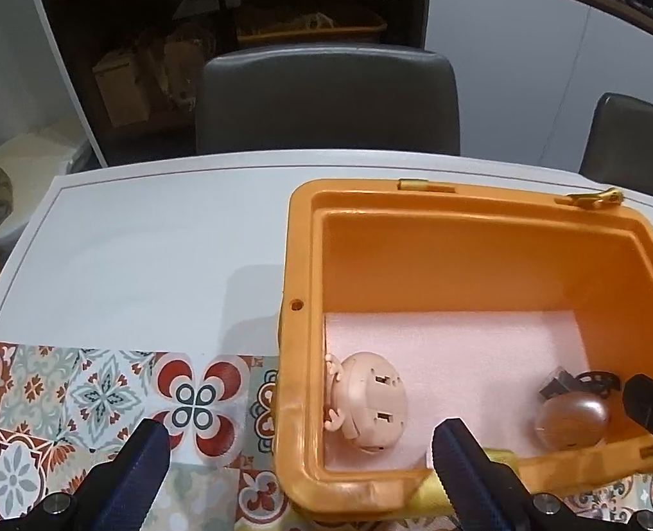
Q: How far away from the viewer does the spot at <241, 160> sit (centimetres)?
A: 50.8
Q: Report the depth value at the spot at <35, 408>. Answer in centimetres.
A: 29.2
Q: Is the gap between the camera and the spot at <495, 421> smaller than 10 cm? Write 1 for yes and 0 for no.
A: 0
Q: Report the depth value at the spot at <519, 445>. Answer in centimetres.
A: 27.2
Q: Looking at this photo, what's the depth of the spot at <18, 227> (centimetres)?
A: 81.7
